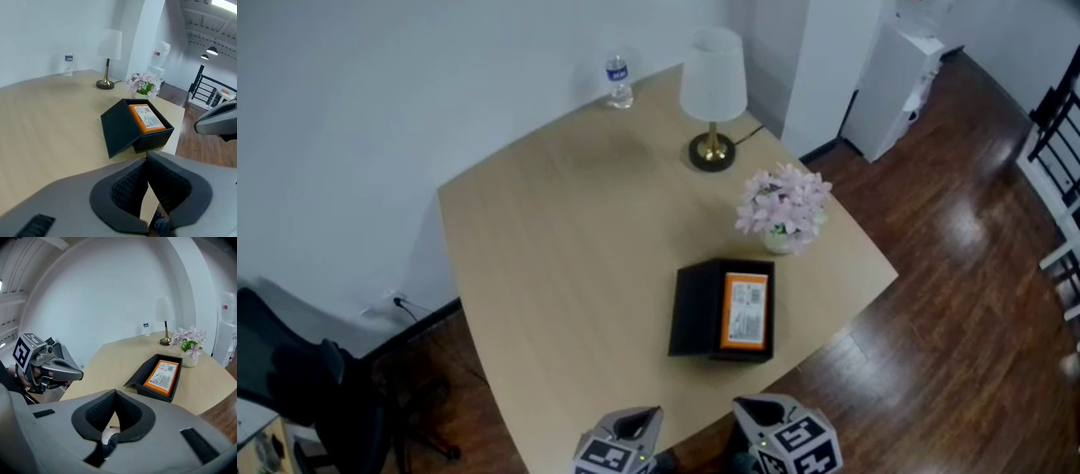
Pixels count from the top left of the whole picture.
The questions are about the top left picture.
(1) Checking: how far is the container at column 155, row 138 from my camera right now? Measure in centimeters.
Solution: around 29.6 cm
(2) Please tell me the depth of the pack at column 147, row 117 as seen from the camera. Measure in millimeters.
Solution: around 342 mm
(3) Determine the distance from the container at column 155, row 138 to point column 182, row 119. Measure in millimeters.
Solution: around 326 mm
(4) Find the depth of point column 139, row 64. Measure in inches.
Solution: around 50.0 in
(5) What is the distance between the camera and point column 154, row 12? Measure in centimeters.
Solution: around 79.8 cm
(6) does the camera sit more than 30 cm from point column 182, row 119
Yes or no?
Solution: yes
